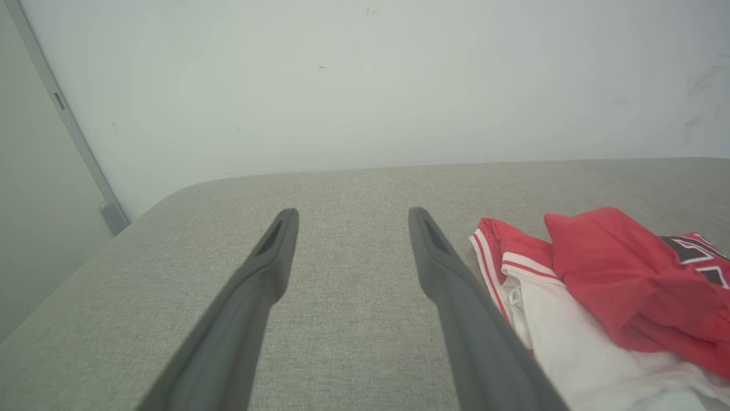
Question: What is the depth value of the spot at pixel (187,61)?
(a) 0.07 meters (b) 0.29 meters (c) 0.58 meters (d) 0.14 meters
Answer: (c) 0.58 meters

Question: camera to the spot at pixel (358,275) distance pls
(a) 0.27 meters (b) 0.41 meters (c) 0.63 meters (d) 0.17 meters
Answer: (a) 0.27 meters

Question: Is the spot at pixel (130,89) at a shallower depth than the garment near (616,285)?
(a) Yes (b) No
Answer: (b) No

Question: How far is the spot at pixel (520,28) from me, looking through this camera?
(a) 1.80 meters (b) 0.53 meters (c) 0.98 meters
Answer: (b) 0.53 meters

